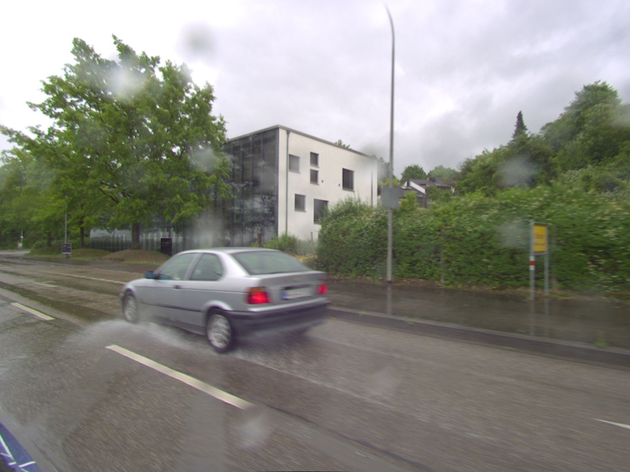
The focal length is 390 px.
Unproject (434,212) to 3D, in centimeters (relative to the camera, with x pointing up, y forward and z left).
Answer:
(72, 1243, -376)

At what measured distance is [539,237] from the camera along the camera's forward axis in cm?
977

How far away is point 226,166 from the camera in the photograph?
96.9 feet

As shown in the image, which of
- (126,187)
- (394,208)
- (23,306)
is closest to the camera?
(23,306)

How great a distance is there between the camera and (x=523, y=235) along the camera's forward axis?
1001cm

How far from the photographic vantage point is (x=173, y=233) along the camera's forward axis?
1608 inches

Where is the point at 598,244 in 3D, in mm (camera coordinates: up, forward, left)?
(-174, 8893, -6309)

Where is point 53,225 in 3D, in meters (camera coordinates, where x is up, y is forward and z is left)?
(0.93, 34.21, 23.12)

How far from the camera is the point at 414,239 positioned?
12.2 metres

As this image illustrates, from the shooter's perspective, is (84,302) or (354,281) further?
(84,302)

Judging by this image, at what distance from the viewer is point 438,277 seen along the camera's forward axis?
1157 cm

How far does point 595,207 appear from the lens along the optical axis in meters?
9.37

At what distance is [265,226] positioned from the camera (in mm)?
31219

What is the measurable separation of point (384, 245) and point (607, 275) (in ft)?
19.2

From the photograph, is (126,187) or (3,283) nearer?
(3,283)

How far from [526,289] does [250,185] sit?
25.6 metres

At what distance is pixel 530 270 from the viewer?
9892 mm

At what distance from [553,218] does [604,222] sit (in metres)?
1.00

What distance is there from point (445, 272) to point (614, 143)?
51.3m

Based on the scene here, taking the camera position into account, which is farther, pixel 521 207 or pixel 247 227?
pixel 247 227

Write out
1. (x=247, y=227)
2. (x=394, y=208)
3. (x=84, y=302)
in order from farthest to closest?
(x=247, y=227) → (x=394, y=208) → (x=84, y=302)

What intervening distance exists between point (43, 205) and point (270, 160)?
83.7 ft

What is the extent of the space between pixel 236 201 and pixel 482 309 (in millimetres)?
27039
